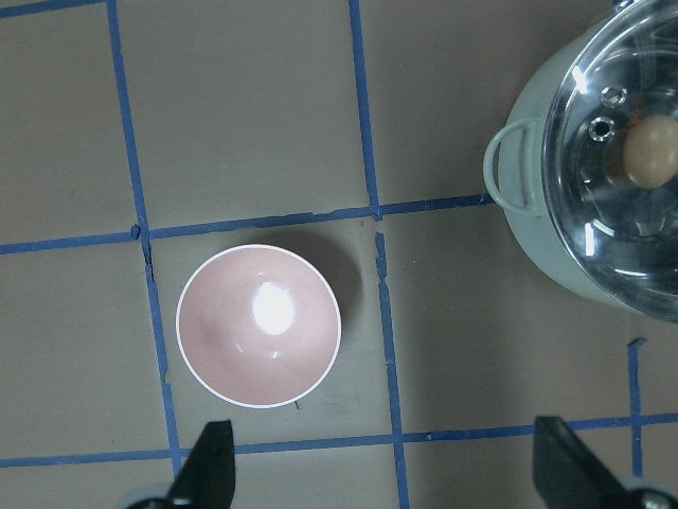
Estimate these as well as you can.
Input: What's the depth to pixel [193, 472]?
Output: 11.7 centimeters.
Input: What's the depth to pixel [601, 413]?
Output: 49.2 centimeters.
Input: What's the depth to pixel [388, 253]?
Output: 49.1 centimeters.
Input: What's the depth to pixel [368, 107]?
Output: 47.7 centimeters.
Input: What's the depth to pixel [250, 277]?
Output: 49.5 centimeters.
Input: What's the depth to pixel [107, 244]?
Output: 51.0 centimeters.
